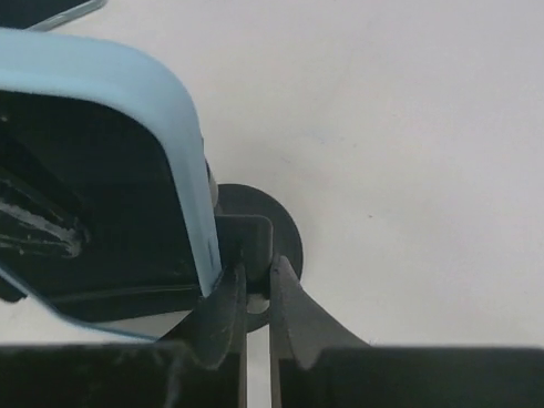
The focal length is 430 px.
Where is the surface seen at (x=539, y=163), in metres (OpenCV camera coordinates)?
(0.233, -0.035, 0.380)

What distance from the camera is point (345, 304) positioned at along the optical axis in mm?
336

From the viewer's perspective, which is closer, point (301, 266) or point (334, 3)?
point (301, 266)

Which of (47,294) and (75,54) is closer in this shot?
(75,54)

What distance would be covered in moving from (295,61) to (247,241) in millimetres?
326

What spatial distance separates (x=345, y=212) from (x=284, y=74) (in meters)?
0.147

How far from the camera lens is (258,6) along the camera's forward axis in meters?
0.441

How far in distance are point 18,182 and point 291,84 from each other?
332mm

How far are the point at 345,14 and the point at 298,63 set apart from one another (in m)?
0.077

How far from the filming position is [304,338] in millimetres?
78

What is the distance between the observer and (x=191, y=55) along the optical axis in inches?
16.48

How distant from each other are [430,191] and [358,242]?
7.9 cm

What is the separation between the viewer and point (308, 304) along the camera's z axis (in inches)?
3.87

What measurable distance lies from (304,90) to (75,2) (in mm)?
247

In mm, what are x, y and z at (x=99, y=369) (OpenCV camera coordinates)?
(-13, 13, 32)

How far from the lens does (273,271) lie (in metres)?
0.126

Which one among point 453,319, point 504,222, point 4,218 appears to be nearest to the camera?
point 4,218

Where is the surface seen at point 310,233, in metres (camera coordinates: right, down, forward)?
(0.032, 0.024, 0.357)

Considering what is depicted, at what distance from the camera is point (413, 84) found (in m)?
0.408

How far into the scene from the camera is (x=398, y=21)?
0.435m

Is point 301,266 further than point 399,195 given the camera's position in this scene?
No

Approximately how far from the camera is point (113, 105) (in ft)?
0.272

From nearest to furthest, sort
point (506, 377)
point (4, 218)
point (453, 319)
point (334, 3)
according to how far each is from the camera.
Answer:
point (506, 377), point (4, 218), point (453, 319), point (334, 3)
